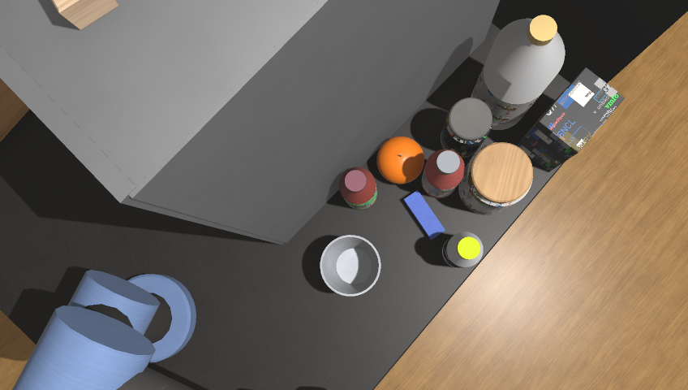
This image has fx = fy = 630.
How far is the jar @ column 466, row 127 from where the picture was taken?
34.2 in, roughly.
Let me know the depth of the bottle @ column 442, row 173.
Roughly 32.9 in.
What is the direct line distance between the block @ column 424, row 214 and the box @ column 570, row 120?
Looks like 10.2 in.
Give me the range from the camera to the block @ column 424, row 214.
I'd estimate 38.4 in.
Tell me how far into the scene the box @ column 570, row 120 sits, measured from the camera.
32.7 in or so.
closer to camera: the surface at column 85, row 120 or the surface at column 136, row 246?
The surface at column 85, row 120 sits closer.
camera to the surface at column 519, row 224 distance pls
That's 73.3 in.
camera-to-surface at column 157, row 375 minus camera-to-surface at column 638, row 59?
Approximately -50.2 in.
